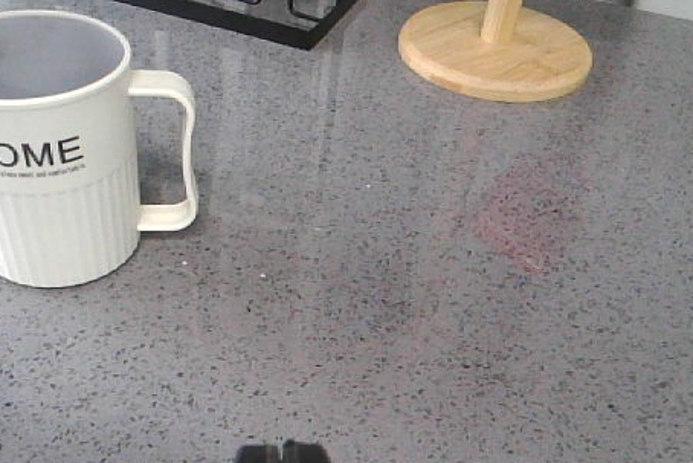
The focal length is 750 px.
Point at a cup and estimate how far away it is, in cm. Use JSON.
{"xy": [29, 87], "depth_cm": 35.1}
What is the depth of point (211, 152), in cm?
43.1
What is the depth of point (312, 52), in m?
0.521
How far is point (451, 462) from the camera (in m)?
0.290
